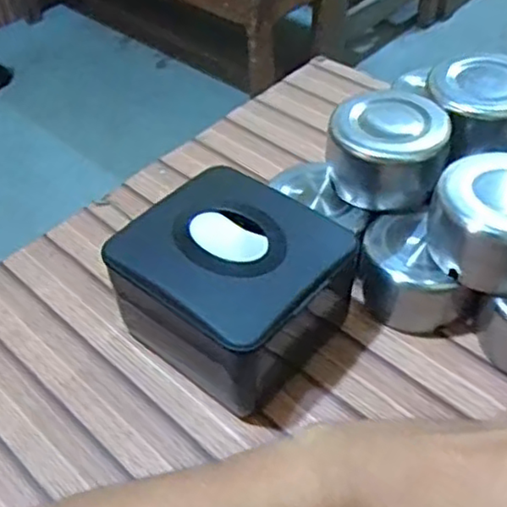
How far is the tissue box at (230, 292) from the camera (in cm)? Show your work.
Opposite edges: (143, 212), (319, 349)
True size ≈ 14.8 cm
Size in pixels = √((319 − 143)² + (349 − 212)²) = 223 px
Focal length ≈ 660 px
Distance = focal length × true size / size in pixels = 660 × 14.8 / 223 = 43.8 cm
